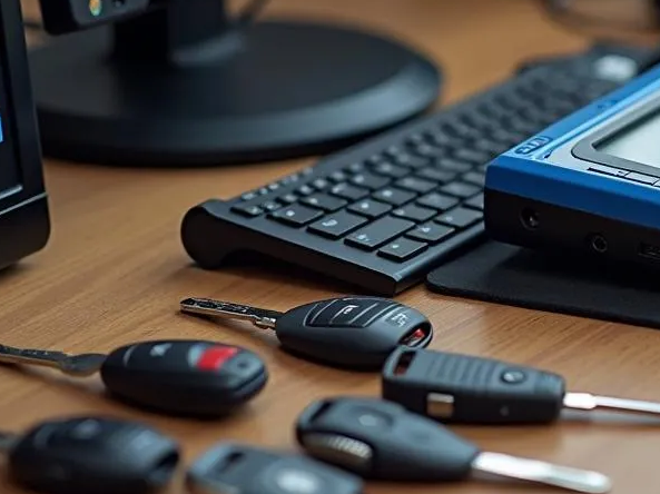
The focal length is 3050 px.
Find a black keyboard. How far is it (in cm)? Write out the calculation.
Position in the image: (401, 184)
Edge pixels: (203, 265), (647, 60)
Size in the image = sqrt((647 - 203)^2 + (265 - 60)^2) = 489 px
True size: about 27.1 cm
Depth = focal length * true size / size in the image = 3050 * 27.1 / 489 = 169.0 cm
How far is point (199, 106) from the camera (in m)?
1.83
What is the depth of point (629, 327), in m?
1.57
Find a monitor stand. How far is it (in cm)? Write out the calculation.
Position in the image: (222, 87)
Edge pixels: (37, 94), (437, 80)
Size in the image = sqrt((437 - 37)^2 + (94 - 80)^2) = 400 px
True size: about 24.4 cm
Depth = focal length * true size / size in the image = 3050 * 24.4 / 400 = 186.1 cm
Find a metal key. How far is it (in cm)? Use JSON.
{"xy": [501, 391], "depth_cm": 145.9}
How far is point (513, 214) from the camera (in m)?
1.62
